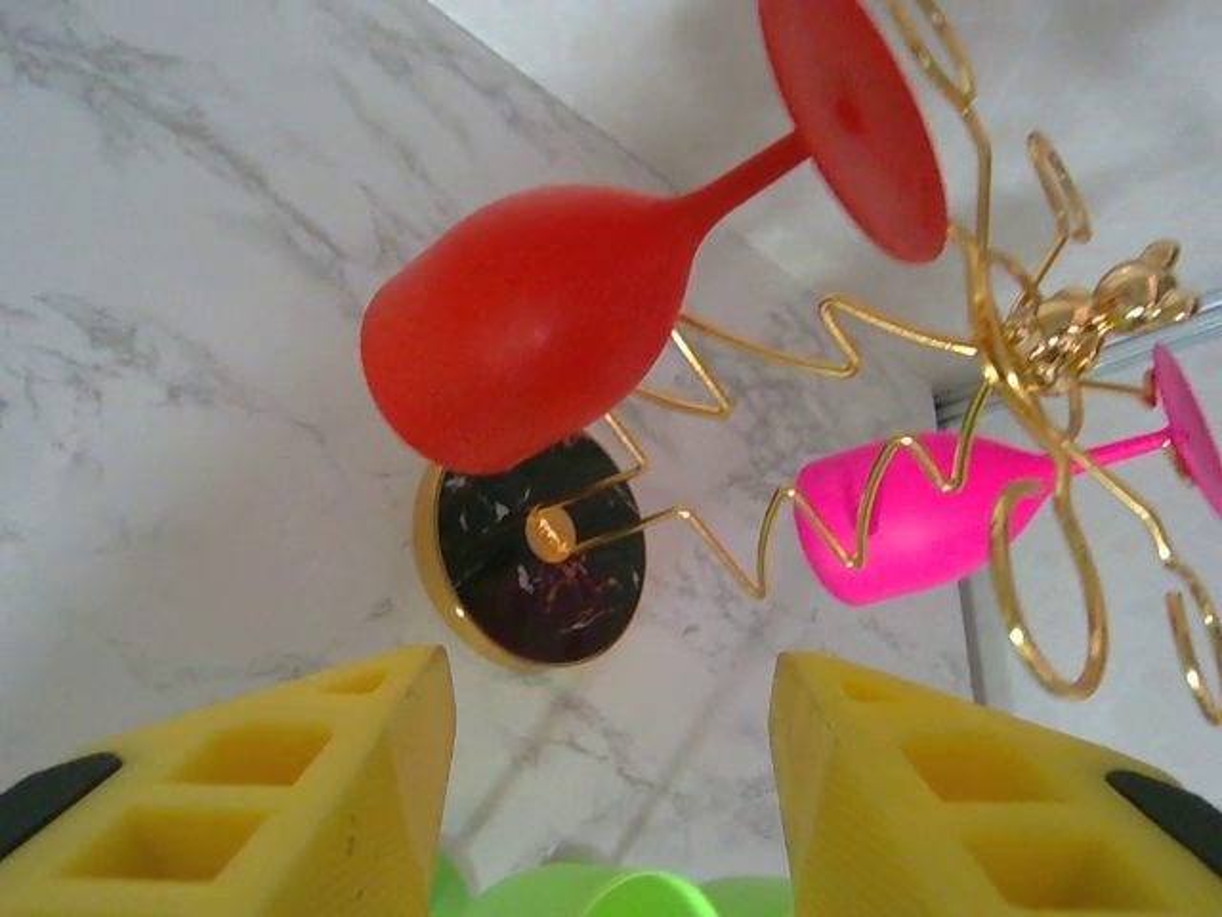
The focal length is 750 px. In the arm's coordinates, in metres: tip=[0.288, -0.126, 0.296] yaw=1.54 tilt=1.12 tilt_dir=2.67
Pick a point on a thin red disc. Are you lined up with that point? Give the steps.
Thin red disc: at (854, 113)
Spot straight below the gripper: (129, 755)
Gap right in the image ≈ 0.053 m
Gap up in the image ≈ 0.128 m
Image right, in the arm's axes = (cos(yaw), sin(yaw)) = (cos(1.54), sin(1.54)) = (0.031, 1.000)
Image up, in the arm's axes = (-sin(yaw), cos(yaw)) = (-1.000, 0.031)
Move = gap right * image right + gap up * image up = 0.053 * (0.031, 1.000) + 0.128 * (-1.000, 0.031) = (-0.126, 0.057) m
New position = tip + move = (0.288, -0.126) + (-0.126, 0.057) = (0.162, -0.069) m
Length of the move = sqrt((-0.126)^2 + 0.057^2) = 0.138 m
Lined up (within 0.02 m)? 0.138 >= 0.02, so no
